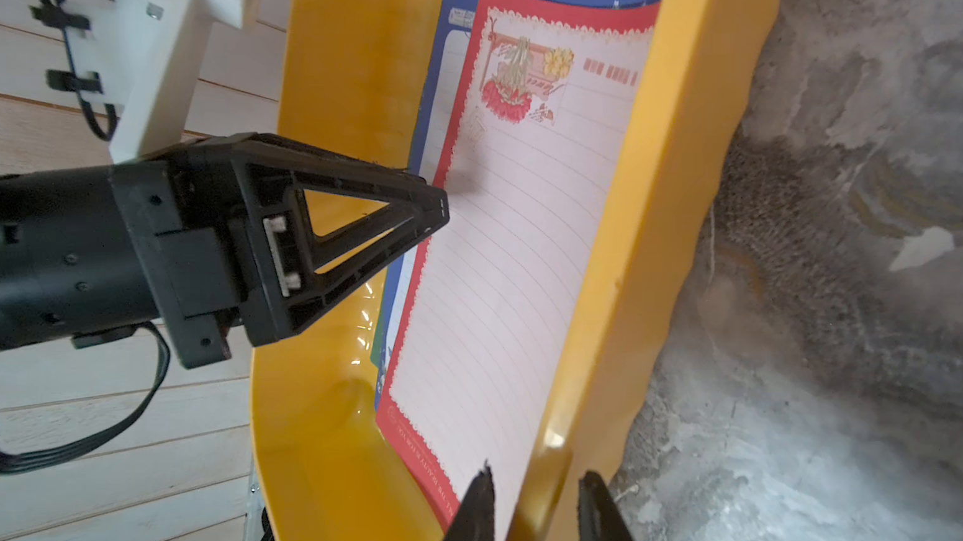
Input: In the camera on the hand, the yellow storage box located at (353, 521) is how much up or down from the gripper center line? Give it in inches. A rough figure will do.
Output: Down 5 inches
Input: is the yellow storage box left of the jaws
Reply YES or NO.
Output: YES
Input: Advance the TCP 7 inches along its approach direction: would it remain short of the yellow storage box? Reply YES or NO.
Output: NO
